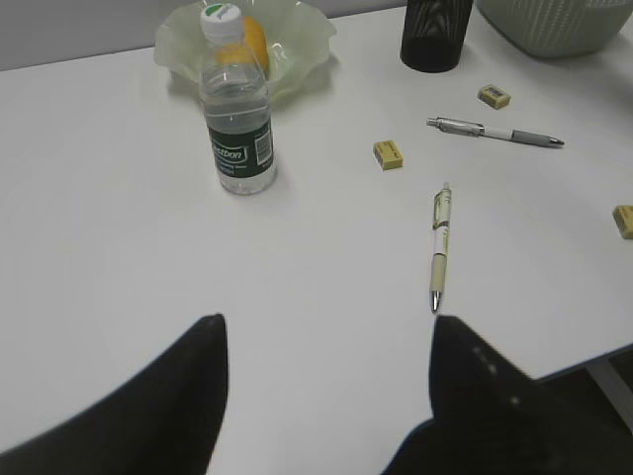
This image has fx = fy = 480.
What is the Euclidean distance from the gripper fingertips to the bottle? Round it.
approx. 32 cm
